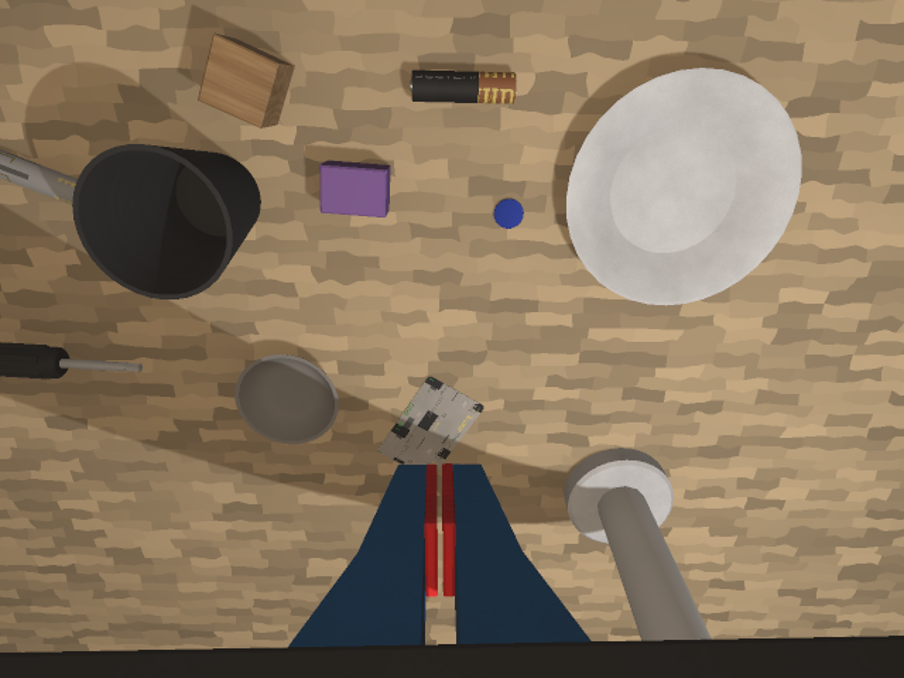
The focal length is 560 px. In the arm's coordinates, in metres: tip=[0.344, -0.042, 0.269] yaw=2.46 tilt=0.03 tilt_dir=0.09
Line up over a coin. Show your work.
Coin: at (509, 213)
Where the gripper would land: (447, 212)
Error right in the image ≈ 0.043 m
Error up in the image ≈ -0.001 m
Image right, in the arm's axes = (cos(yaw), sin(yaw)) = (cos(2.46), sin(2.46)) = (-0.777, 0.630)
Image up, in the arm's axes = (-sin(yaw), cos(yaw)) = (-0.630, -0.777)
Move = error right * image right + error up * image up = 0.043 * (-0.777, 0.630) + (-0.001) * (-0.630, -0.777) = (-0.033, 0.028) m
Target = tip + move = (0.344, -0.042) + (-0.033, 0.028) = (0.311, -0.014) m
Distance to move = sqrt((-0.033)^2 + 0.028^2) = 0.043 m
Lined up already (within 0.02 m)? 0.043 >= 0.02, so no
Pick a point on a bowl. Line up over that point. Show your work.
Bowl: at (287, 399)
Where the gripper would land: (447, 212)
Error right in the image ≈ -0.129 m
Error up in the image ≈ -0.149 m
Image right, in the arm's axes = (cos(yaw), sin(yaw)) = (cos(2.46), sin(2.46)) = (-0.777, 0.630)
Image up, in the arm's axes = (-sin(yaw), cos(yaw)) = (-0.630, -0.777)
Move = error right * image right + error up * image up = -0.129 * (-0.777, 0.630) + (-0.149) * (-0.630, -0.777) = (0.194, 0.035) m
Target = tip + move = (0.344, -0.042) + (0.194, 0.035) = (0.538, -0.007) m
Distance to move = sqrt(0.194^2 + 0.035^2) = 0.197 m
Lined up already (within 0.02 m)? 0.197 >= 0.02, so no
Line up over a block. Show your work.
Block: at (355, 188)
Where the gripper would land: (447, 212)
Error right in the image ≈ -0.060 m
Error up in the image ≈ 0.021 m
Image right, in the arm's axes = (cos(yaw), sin(yaw)) = (cos(2.46), sin(2.46)) = (-0.777, 0.630)
Image up, in the arm's axes = (-sin(yaw), cos(yaw)) = (-0.630, -0.777)
Move = error right * image right + error up * image up = -0.060 * (-0.777, 0.630) + 0.021 * (-0.630, -0.777) = (0.033, -0.054) m
Target = tip + move = (0.344, -0.042) + (0.033, -0.054) = (0.377, -0.096) m
Distance to move = sqrt(0.033^2 + (-0.054)^2) = 0.063 m
Lined up already (within 0.02 m)? 0.063 >= 0.02, so no
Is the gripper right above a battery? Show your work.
Battery: at (464, 86)
Where the gripper would land: (447, 212)
Error right in the image ≈ 0.011 m
Error up in the image ≈ 0.081 m
Image right, in the arm's axes = (cos(yaw), sin(yaw)) = (cos(2.46), sin(2.46)) = (-0.777, 0.630)
Image up, in the arm's axes = (-sin(yaw), cos(yaw)) = (-0.630, -0.777)
Move = error right * image right + error up * image up = 0.011 * (-0.777, 0.630) + 0.081 * (-0.630, -0.777) = (-0.060, -0.056) m
Target = tip + move = (0.344, -0.042) + (-0.060, -0.056) = (0.284, -0.098) m
Distance to move = sqrt((-0.060)^2 + (-0.056)^2) = 0.082 m
Lined up (within 0.02 m)? 0.082 >= 0.02, so no
